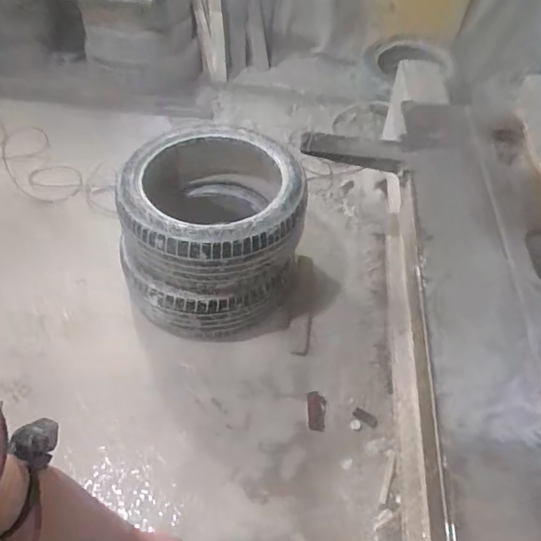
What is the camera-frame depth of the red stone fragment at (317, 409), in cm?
160.3
